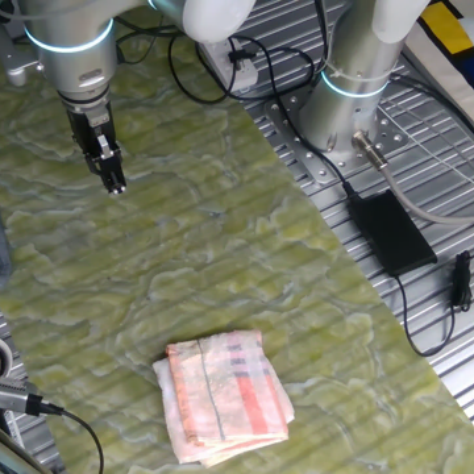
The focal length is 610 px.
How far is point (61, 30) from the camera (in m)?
0.654
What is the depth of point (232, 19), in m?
0.646
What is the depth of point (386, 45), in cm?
97.5
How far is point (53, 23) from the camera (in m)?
0.643
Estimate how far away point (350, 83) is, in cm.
105.8
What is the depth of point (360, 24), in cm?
95.7
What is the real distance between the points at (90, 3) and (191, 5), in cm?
11.0
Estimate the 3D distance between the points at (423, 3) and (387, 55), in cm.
10.2
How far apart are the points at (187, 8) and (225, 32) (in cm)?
5.7
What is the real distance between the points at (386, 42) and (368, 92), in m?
0.120
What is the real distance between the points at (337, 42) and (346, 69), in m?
0.047
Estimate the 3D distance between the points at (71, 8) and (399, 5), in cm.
50.8
